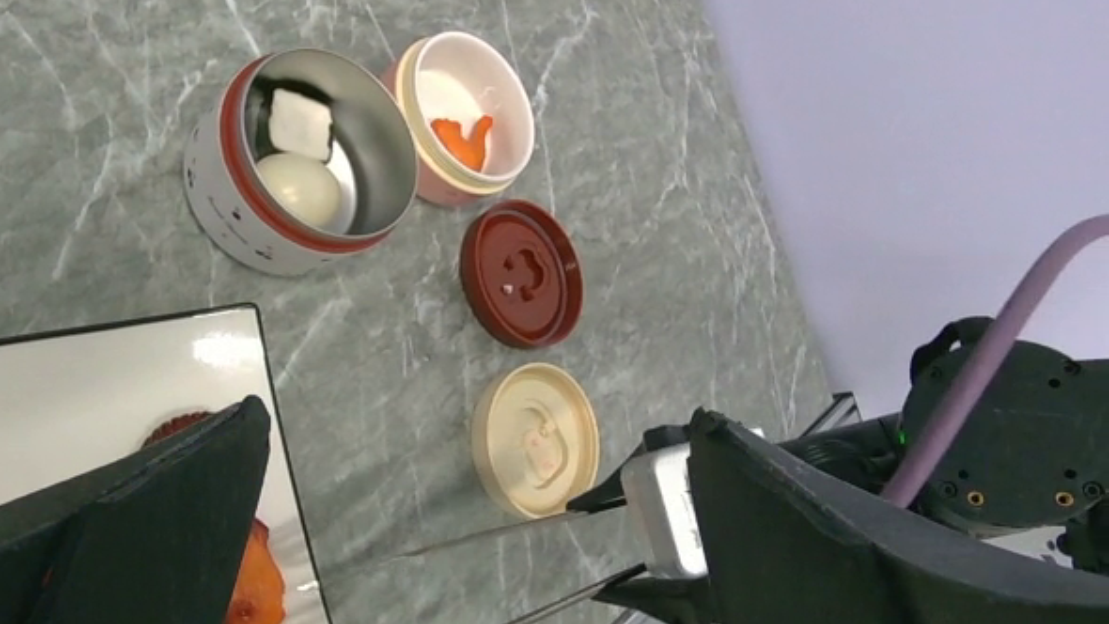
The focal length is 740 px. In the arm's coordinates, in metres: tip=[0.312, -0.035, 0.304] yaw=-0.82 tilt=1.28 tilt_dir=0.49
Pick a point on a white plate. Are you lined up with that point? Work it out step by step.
White plate: pixel (12, 416)
Where the gripper would land if it went straight down: (105, 501)
Error right in the image ≈ -0.048 m
Error up in the image ≈ 0.034 m
Image right, in the arm's axes = (cos(yaw), sin(yaw)) = (cos(-0.82), sin(-0.82)) = (0.682, -0.731)
Image up, in the arm's axes = (-sin(yaw), cos(yaw)) = (0.731, 0.682)
Move = error right × image right + error up × image up = -0.048 × (0.682, -0.731) + 0.034 × (0.731, 0.682) = (-0.008, 0.058) m
New position = tip + move = (0.312, -0.035) + (-0.008, 0.058) = (0.304, 0.023) m
Distance to move = √((-0.008)² + 0.058²) = 0.059 m
Lined up (within 0.02 m)? 0.059 ≥ 0.02, so no
